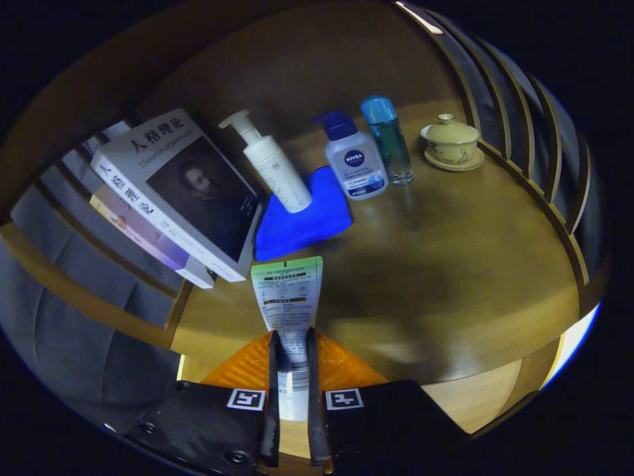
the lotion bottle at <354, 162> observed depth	9.5 inches
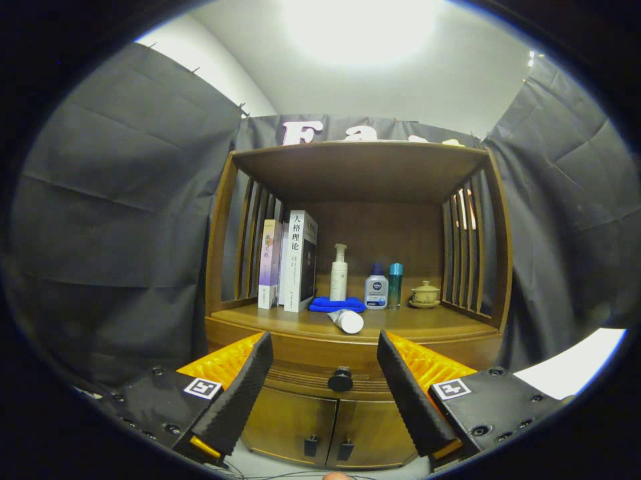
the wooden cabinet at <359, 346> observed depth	11.6 inches
